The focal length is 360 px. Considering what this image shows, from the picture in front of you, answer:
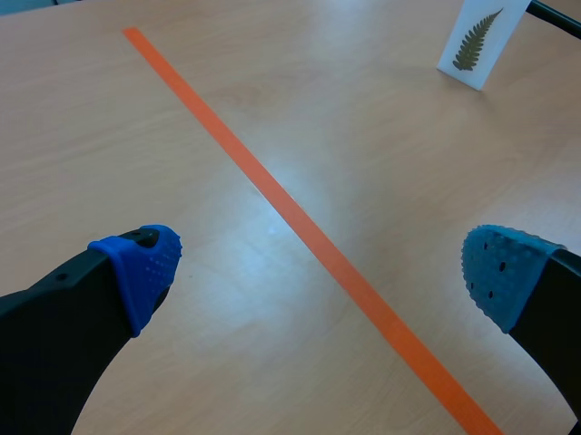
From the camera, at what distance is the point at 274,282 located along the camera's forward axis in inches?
10.69

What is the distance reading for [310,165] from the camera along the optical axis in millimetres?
335

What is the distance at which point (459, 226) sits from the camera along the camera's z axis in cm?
31.3

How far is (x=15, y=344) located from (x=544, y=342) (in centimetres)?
10.9

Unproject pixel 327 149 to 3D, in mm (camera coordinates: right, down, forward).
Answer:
(33, -74, 348)

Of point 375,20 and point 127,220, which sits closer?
point 127,220

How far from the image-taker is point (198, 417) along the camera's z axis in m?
0.22

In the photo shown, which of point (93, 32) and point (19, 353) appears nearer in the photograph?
point (19, 353)

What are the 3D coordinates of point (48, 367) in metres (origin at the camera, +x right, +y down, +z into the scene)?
(-0.047, 0.027, 0.067)

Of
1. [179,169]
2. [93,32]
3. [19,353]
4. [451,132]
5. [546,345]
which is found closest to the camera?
[19,353]

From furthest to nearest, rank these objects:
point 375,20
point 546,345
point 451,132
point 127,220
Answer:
point 375,20 → point 451,132 → point 127,220 → point 546,345

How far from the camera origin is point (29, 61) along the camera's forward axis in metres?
0.38

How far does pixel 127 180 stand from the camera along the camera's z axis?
30.9 centimetres

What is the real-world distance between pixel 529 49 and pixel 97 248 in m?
0.59

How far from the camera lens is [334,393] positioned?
0.23 m

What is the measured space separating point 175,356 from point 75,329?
180mm

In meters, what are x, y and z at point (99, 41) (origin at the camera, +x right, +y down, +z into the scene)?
(-0.225, -0.213, 0.409)

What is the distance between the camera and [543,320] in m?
0.08

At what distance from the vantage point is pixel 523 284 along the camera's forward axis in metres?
0.09

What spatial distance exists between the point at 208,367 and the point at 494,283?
0.20m

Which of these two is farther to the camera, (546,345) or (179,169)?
(179,169)

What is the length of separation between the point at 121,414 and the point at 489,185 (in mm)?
355

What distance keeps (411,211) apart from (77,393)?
0.29 meters
